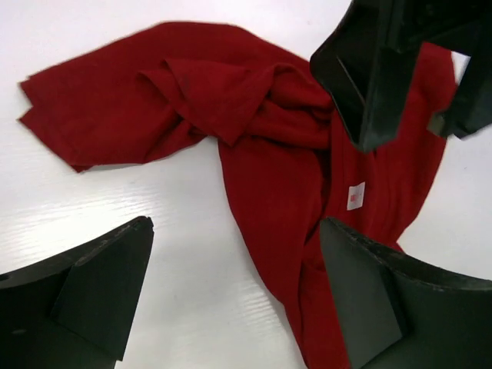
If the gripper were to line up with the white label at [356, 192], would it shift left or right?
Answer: Right, judging by the image.
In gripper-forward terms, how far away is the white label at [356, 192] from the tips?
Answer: 10.7 cm in the pointing direction.
